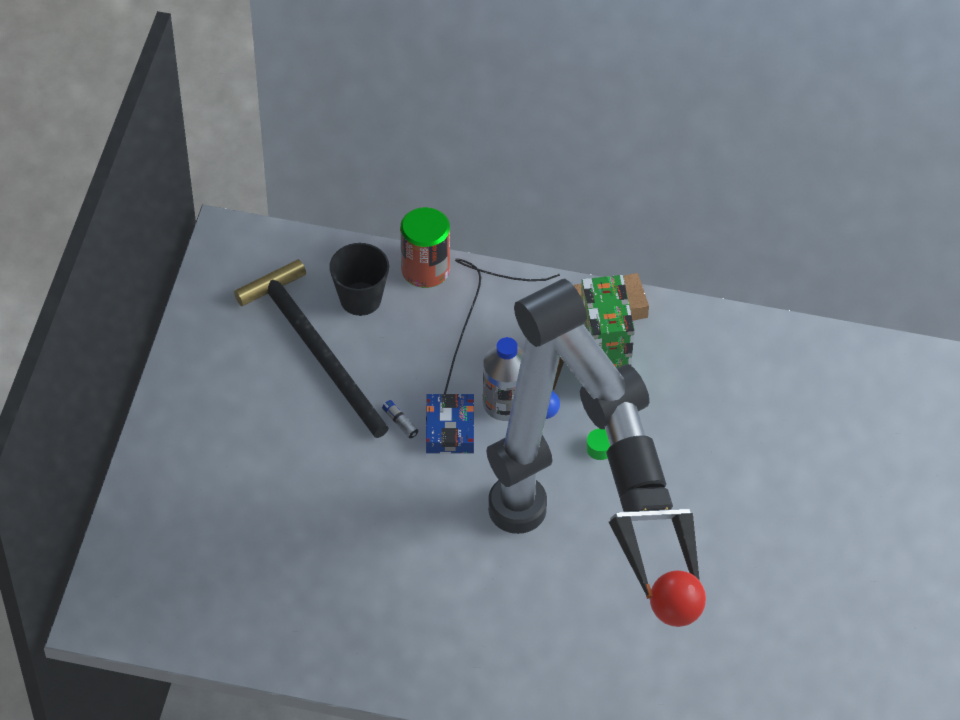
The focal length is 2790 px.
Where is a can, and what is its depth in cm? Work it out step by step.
Location: (425, 247)
Endpoints: (425, 207), (425, 287)
Apparent size = 287 - 207 = 80 px
Real size: about 12.4 cm
Distance = focal length * real size / apparent size = 2790 * 12.4 / 80 = 432.4 cm
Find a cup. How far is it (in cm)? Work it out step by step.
Location: (359, 277)
Endpoints: (352, 244), (373, 310)
Apparent size = sqrt((373 - 352)^2 + (310 - 244)^2) = 69 px
Real size: about 10.3 cm
Distance = focal length * real size / apparent size = 2790 * 10.3 / 69 = 416.5 cm
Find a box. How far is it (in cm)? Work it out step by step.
Location: (450, 423)
Endpoints: (426, 424), (473, 424)
Apparent size = 473 - 426 = 47 px
Real size: about 6.8 cm
Distance = focal length * real size / apparent size = 2790 * 6.8 / 47 = 403.7 cm
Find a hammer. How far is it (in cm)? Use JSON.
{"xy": [311, 338], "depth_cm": 410.4}
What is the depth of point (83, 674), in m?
4.16
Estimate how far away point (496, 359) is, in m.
3.97
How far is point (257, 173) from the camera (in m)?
5.45
